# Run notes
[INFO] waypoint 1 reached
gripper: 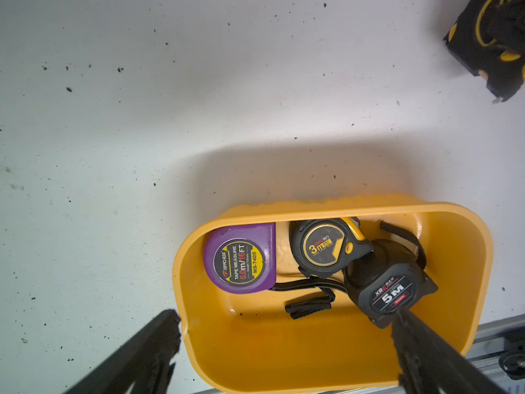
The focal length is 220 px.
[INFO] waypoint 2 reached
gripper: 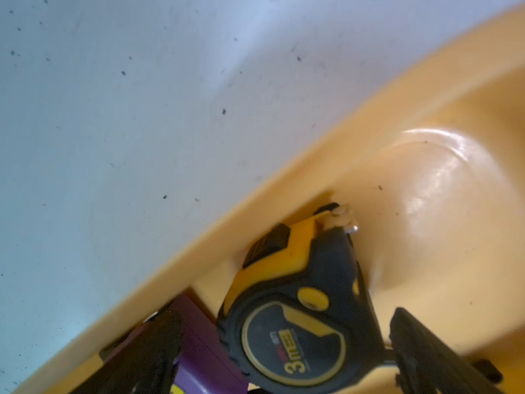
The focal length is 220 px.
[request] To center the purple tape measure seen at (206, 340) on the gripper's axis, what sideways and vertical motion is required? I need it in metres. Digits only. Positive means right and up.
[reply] (-0.042, -0.030)
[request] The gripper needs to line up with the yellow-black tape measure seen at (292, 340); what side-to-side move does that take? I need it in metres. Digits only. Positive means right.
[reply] 0.002
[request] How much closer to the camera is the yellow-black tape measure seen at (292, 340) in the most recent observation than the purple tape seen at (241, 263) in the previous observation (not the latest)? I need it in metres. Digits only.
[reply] 0.114
